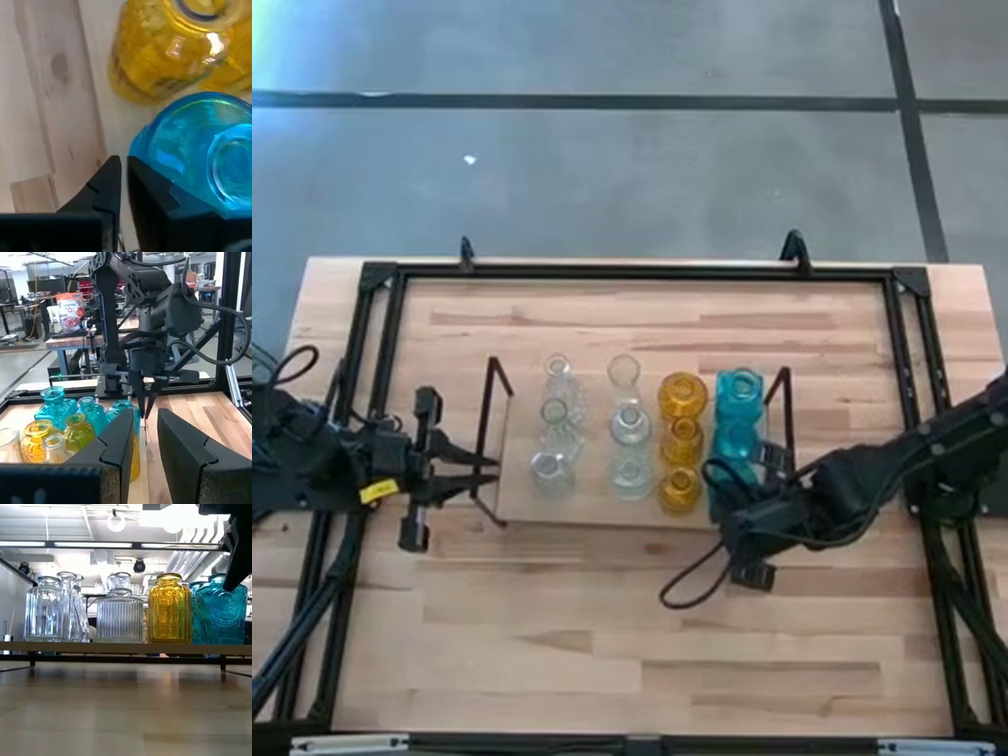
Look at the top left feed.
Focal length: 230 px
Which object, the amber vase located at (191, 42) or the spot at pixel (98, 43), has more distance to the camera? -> The spot at pixel (98, 43).
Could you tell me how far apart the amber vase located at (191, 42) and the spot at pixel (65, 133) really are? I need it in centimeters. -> 15.0 cm.
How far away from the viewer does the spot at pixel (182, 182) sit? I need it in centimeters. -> 9.5 cm.
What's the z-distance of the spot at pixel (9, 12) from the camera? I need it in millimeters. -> 217 mm.
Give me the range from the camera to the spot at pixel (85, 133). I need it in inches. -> 8.6 in.
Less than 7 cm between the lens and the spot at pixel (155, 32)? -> No.
